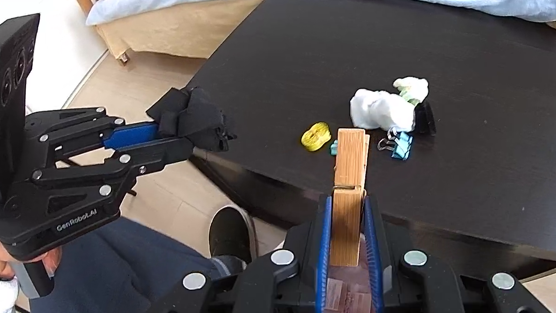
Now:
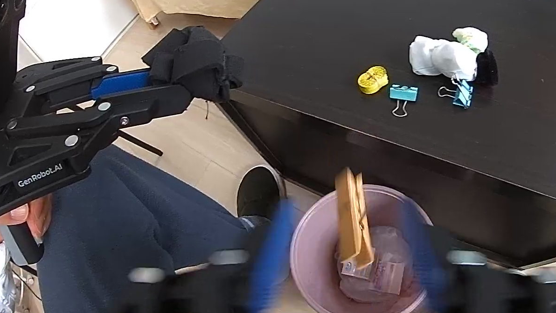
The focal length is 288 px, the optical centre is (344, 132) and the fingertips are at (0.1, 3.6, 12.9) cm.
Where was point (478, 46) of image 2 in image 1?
[416, 96]
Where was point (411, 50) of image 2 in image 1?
[351, 105]
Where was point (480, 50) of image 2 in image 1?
[418, 100]
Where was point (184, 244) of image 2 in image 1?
[160, 289]
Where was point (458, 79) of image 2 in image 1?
[395, 133]
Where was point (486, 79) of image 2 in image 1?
[424, 129]
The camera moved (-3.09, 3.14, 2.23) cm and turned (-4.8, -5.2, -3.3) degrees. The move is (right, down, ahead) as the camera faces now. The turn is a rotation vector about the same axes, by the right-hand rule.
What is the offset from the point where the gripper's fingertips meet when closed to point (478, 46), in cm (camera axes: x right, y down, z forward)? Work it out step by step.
Same point in image 1: (416, 96)
Lens distortion: too large to triangulate
Estimated depth ≈ 26.5 cm
Right of the camera ≈ 13.8 cm
Down from the camera ≈ -8.9 cm
From the fingertips = (right, down, depth) − fingertips = (13.8, -8.9, 26.5) − (0.1, 3.6, 12.9) = (13.7, -12.5, 13.6) cm
Would the fingertips close on that exact spot? no
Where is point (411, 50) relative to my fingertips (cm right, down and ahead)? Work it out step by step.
Same point in image 1: (351, 105)
Lens distortion: too large to triangulate
Estimated depth ≈ 28.1 cm
Right of the camera ≈ 6.8 cm
Down from the camera ≈ -8.5 cm
From the fingertips = (right, down, depth) − fingertips = (6.8, -8.5, 28.1) − (0.1, 3.6, 12.9) = (6.7, -12.1, 15.2) cm
Would the fingertips close on that exact spot? no
